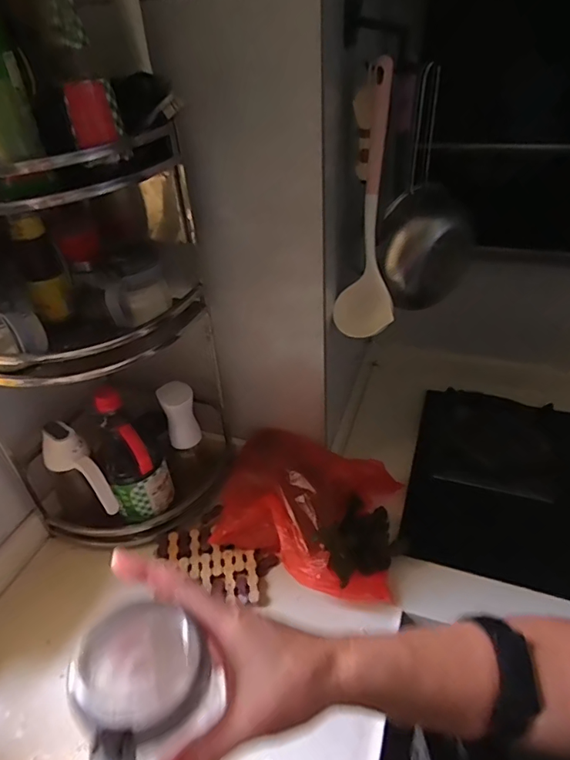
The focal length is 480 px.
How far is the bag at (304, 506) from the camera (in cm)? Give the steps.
Endpoints: (210, 534), (392, 596)
True span ≈ 30.2 cm
Span in the image = √((392 - 210)² + (596 - 534)²) = 192 px
Distance = focal length · true span / span in the image = 480 · 30.2 / 192 = 75.5 cm
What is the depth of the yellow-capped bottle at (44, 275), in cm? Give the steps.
Endpoints: (22, 214), (62, 322)
True span ≈ 15.3 cm
Span in the image = √((62 - 22)² + (322 - 214)²) = 115 px
Distance = focal length · true span / span in the image = 480 · 15.3 / 115 = 63.9 cm
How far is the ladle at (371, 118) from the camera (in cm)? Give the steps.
Endpoints: (369, 69), (369, 338)
True span ≈ 38.5 cm
Span in the image = 338 - 69 = 269 px
Distance = focal length · true span / span in the image = 480 · 38.5 / 269 = 68.7 cm
